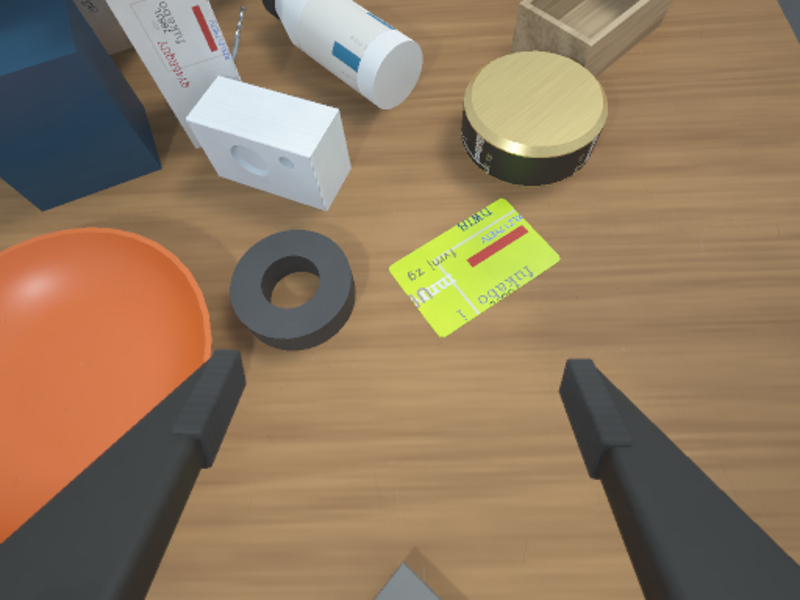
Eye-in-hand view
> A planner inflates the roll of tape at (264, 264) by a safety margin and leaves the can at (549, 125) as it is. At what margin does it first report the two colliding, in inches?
4.1 in
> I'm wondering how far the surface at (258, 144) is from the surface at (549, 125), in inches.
6.5 in
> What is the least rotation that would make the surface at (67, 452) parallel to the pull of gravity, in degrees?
90 deg
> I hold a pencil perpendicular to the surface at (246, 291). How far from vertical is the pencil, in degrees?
0 deg
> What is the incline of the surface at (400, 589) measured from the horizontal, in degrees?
0 deg
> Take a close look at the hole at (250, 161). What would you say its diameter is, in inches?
1.0 in
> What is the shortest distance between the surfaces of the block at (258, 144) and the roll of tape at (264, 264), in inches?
1.0 in
